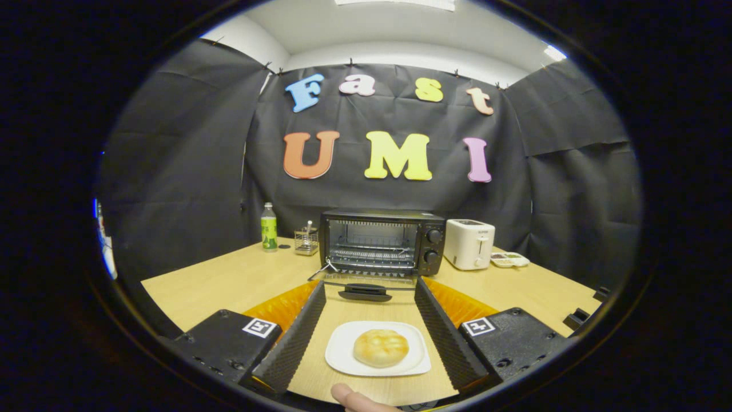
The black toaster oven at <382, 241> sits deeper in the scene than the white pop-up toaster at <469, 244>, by 18 cm.
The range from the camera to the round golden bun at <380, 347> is 19 cm.
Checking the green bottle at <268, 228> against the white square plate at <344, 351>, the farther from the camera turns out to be the green bottle.
